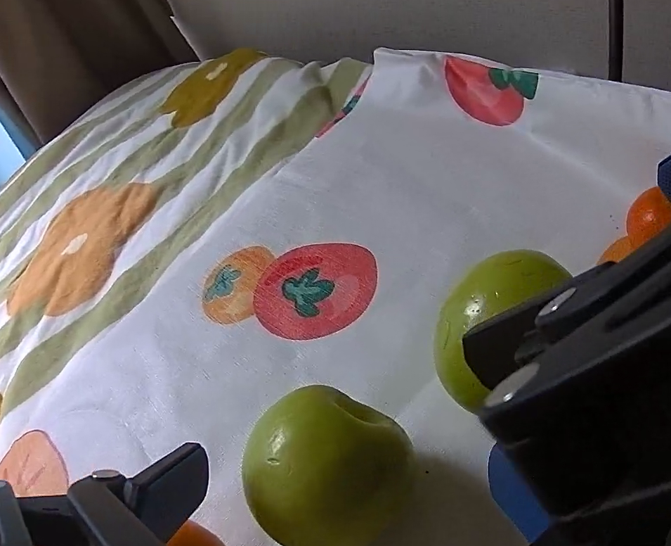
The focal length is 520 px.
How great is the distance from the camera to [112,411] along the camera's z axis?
0.780 feet

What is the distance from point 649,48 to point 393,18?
44.8cm

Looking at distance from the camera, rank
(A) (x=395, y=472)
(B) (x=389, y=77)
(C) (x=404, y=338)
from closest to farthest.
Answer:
(A) (x=395, y=472)
(C) (x=404, y=338)
(B) (x=389, y=77)

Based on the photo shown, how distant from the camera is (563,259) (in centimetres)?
20.8

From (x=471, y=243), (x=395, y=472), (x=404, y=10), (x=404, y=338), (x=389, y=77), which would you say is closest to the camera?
(x=395, y=472)

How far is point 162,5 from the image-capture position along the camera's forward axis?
1215 millimetres

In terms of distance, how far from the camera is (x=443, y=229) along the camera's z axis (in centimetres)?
24.2

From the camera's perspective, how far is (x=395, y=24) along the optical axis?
87.1 centimetres

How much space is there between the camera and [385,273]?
23.6 centimetres

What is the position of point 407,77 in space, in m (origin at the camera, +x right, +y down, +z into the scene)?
(0.045, -0.126, 0.319)

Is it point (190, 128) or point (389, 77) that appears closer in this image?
point (389, 77)

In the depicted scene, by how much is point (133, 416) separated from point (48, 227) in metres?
0.710

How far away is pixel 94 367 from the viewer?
0.865 ft

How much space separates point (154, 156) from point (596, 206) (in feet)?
2.453

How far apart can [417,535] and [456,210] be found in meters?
0.152

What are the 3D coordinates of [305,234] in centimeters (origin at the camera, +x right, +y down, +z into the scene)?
(-1.6, -2.0, 27.2)

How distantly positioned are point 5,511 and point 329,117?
2.163 ft

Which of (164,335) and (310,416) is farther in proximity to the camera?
(164,335)

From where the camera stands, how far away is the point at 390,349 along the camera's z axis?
20.8cm

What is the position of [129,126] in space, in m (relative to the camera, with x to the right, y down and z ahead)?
(-0.399, -0.293, 0.943)

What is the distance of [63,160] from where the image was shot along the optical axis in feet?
3.088

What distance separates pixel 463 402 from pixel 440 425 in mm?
25

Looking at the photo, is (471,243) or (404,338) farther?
(471,243)
